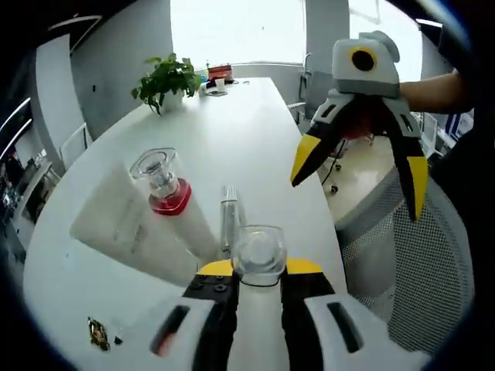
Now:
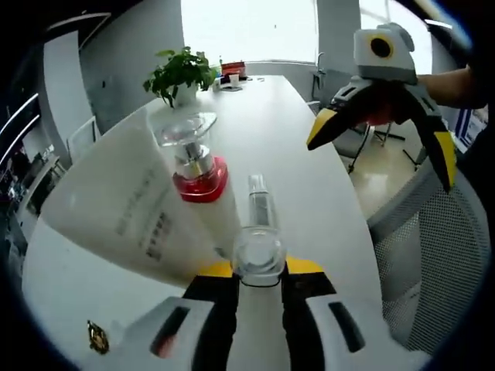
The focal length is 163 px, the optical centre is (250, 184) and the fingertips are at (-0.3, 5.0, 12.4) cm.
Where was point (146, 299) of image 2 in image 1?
[141, 296]
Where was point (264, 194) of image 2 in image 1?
[233, 202]
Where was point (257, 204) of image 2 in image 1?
[228, 211]
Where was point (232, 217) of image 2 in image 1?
[199, 225]
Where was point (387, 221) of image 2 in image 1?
[356, 223]
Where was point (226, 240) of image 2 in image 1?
[195, 244]
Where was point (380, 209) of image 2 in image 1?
[348, 213]
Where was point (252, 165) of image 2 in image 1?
[232, 171]
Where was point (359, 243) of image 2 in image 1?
[325, 244]
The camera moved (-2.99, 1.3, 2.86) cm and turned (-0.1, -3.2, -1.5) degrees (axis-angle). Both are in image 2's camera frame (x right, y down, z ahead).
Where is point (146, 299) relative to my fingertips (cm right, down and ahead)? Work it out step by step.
Same point in image 1: (141, 296)
Lens distortion: too large to triangulate
Depth by eye: about 14.2 cm
Right of the camera: about -13.8 cm
Down from the camera: about 15.3 cm
Offset = (right, down, depth) - fingertips = (-13.8, 15.3, 14.2) - (-0.3, 5.0, 12.4) = (-13.5, 10.3, 1.8) cm
Would closing now pinch that exact spot? no
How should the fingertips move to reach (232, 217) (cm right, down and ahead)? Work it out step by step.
Same point in image 1: (199, 225)
Lens distortion: too large to triangulate
Depth by eye: about 13.5 cm
Right of the camera = (x - centre x) * depth / focal length = (232 - 250) * 13.5 / 163 = -1.5 cm
Down from the camera = (y - centre y) * depth / focal length = (217 - 184) * 13.5 / 163 = 2.7 cm
Offset = (right, down, depth) - fingertips = (-1.5, 2.7, 13.5) - (-0.3, 5.0, 12.4) = (-1.2, -2.3, 1.1) cm
Would closing now pinch that exact spot? no
